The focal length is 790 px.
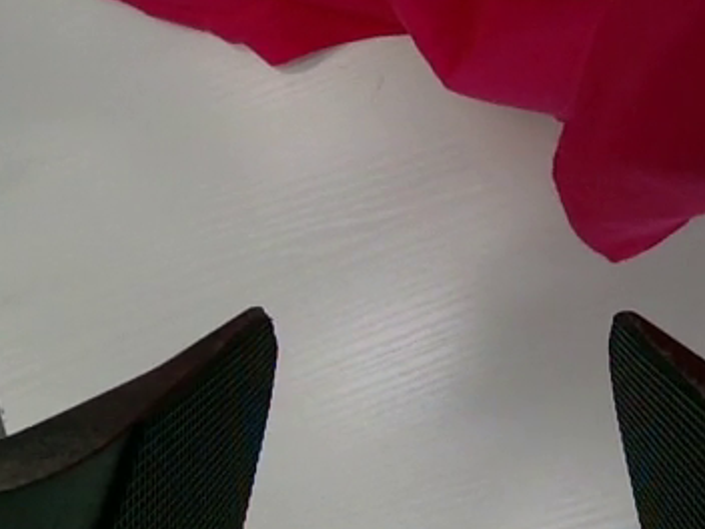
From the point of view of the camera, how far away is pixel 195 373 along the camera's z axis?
0.375 feet

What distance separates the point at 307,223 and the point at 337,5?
0.095 metres

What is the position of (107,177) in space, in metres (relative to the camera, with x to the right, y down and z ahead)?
(-0.112, -0.041, 0.378)

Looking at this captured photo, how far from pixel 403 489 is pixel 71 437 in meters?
0.264

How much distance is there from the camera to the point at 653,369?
0.388 ft

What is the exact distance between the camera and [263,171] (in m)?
0.358

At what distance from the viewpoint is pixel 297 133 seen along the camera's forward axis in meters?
0.354

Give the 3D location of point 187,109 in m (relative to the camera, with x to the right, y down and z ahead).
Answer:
(-0.075, -0.071, 0.368)

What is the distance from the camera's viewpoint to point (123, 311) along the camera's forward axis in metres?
0.374

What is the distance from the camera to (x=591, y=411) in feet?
1.046

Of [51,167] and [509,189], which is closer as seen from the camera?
[509,189]

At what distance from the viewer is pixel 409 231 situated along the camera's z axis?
340 millimetres

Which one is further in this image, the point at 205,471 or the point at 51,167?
the point at 51,167

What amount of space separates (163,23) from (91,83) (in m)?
0.045

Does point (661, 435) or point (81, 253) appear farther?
point (81, 253)

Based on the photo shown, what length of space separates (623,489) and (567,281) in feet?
0.291

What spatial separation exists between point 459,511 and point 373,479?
3.9cm

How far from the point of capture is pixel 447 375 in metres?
0.335

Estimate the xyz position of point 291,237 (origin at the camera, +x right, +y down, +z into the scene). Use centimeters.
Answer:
(-2.6, -1.2, 35.4)

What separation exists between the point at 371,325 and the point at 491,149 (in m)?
0.092

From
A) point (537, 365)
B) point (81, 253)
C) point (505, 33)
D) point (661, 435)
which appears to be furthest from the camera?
point (81, 253)

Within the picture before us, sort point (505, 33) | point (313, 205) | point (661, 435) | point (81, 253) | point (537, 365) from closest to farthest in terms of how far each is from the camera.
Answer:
point (661, 435) → point (505, 33) → point (537, 365) → point (313, 205) → point (81, 253)

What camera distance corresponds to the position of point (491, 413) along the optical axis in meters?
0.330
